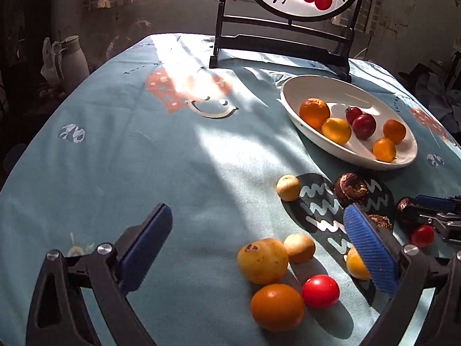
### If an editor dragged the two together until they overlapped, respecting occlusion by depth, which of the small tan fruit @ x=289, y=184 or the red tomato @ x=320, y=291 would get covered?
the small tan fruit

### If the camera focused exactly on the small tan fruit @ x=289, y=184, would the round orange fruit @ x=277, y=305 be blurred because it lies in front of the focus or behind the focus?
in front of the focus

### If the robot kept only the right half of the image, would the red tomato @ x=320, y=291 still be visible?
yes

